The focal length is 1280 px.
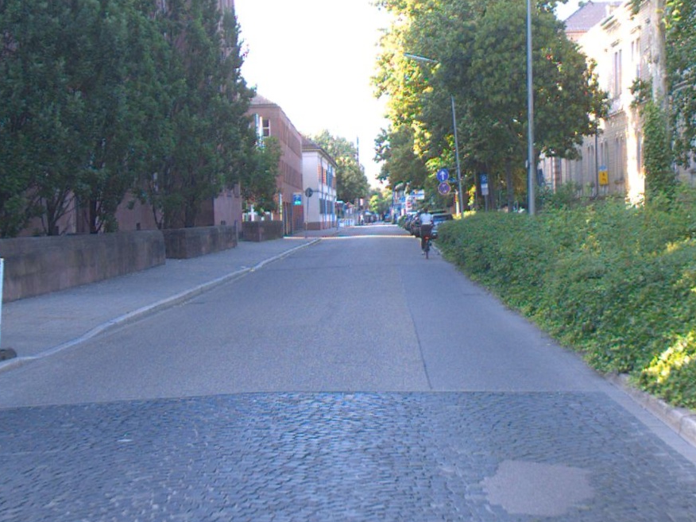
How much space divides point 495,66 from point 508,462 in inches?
1460

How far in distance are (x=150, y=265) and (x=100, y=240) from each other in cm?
194

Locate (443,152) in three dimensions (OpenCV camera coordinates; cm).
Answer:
(545, -591, 7294)

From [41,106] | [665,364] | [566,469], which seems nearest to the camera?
[566,469]

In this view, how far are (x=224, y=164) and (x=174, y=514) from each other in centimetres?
4692

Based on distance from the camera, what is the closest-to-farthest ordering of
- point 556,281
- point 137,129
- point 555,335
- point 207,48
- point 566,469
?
point 566,469 < point 555,335 < point 556,281 < point 137,129 < point 207,48

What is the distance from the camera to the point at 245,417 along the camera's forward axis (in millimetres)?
10737

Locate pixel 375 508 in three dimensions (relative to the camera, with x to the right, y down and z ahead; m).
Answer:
(0.16, 1.32, 7.26)

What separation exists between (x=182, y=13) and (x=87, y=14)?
23119 millimetres

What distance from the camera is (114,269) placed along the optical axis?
32870 mm

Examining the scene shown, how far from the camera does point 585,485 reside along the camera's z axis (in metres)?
7.96

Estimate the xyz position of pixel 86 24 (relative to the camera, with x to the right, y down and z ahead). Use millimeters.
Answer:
(-5403, -4675, 26638)

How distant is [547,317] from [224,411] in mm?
6903

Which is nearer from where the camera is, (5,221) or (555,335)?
(555,335)

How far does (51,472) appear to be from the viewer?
29.1 ft

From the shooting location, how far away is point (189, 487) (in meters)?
8.05

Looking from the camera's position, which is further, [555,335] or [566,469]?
[555,335]

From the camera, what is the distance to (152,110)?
1498 inches

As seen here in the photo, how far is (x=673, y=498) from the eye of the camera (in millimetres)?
7505

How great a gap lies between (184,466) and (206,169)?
45.7 meters

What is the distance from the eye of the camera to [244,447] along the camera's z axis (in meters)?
9.29

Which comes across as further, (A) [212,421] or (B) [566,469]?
(A) [212,421]

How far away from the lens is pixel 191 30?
4869 cm
